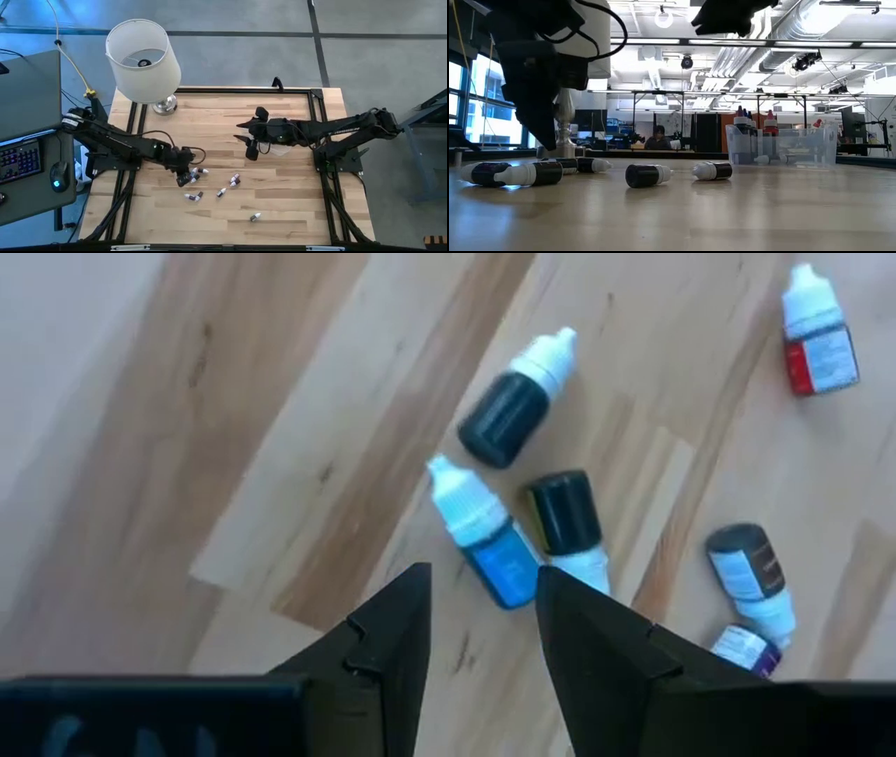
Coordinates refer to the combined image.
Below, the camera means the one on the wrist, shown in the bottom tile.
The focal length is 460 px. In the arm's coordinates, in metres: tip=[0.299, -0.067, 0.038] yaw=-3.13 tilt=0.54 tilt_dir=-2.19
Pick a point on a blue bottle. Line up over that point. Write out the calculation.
Blue bottle: pixel (483, 534)
Spot straight below the gripper: (448, 578)
Gap right in the image ≈ 0.004 m
Gap up in the image ≈ 0.013 m
Image right, in the arm's axes = (cos(yaw), sin(yaw)) = (cos(-3.13), sin(-3.13)) = (-1.000, -0.012)
Image up, in the arm's axes = (-sin(yaw), cos(yaw)) = (0.012, -1.000)
Move = gap right × image right + gap up × image up = 0.004 × (-1.000, -0.012) + 0.013 × (0.012, -1.000) = (-0.004, -0.013) m
New position = tip + move = (0.299, -0.067) + (-0.004, -0.013) = (0.295, -0.080) m
Distance to move = √((-0.004)² + (-0.013)²) = 0.014 m
Lined up to begin with (within 0.02 m)? 0.014 < 0.02, so yes
